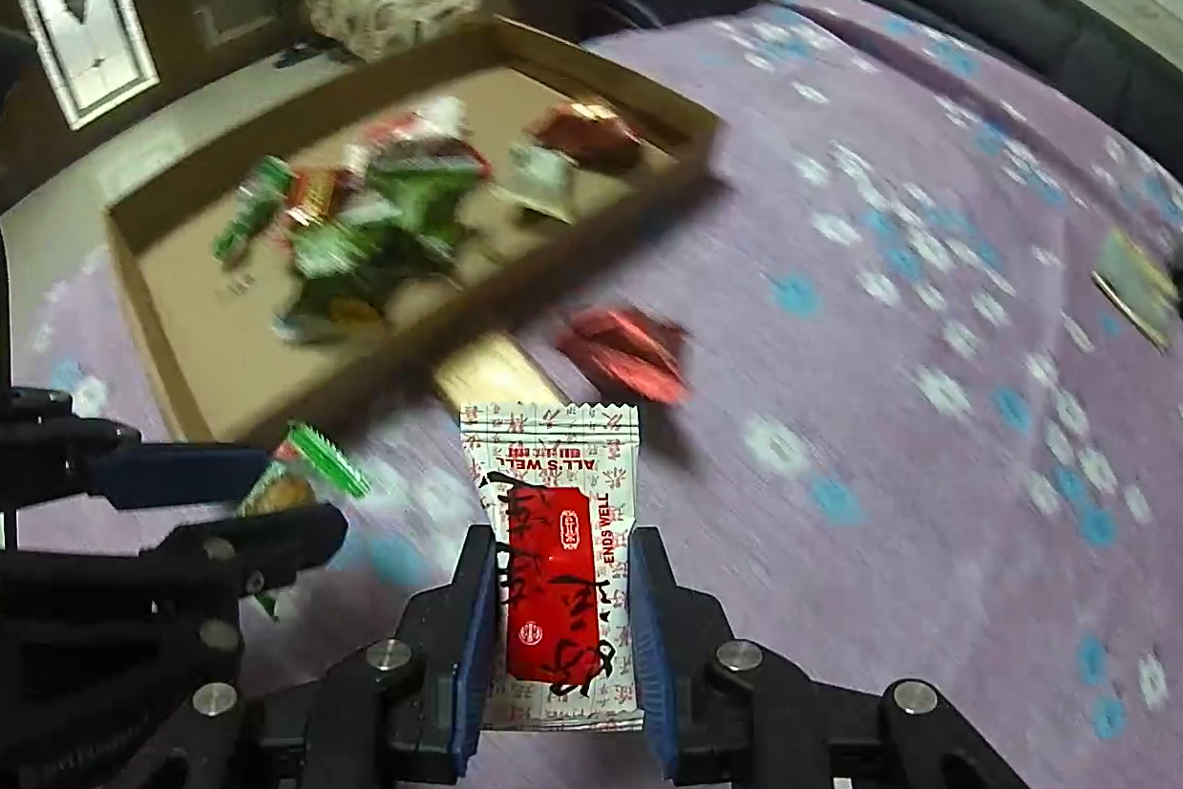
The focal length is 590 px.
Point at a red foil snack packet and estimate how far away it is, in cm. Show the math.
Position in the image: (625, 351)
Endpoints: (557, 337), (680, 362)
Apparent size = sqrt((680 - 557)^2 + (362 - 337)^2) = 126 px
Physical size ≈ 4.4 cm
Depth = focal length * physical size / apparent size = 590 * 4.4 / 126 = 20.6 cm
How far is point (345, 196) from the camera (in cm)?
28.8
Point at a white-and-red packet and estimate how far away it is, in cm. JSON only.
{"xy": [557, 476], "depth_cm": 12.2}
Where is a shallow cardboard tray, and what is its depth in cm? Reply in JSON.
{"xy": [217, 363], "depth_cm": 23.3}
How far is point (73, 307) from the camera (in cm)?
25.6
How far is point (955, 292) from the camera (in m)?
0.262
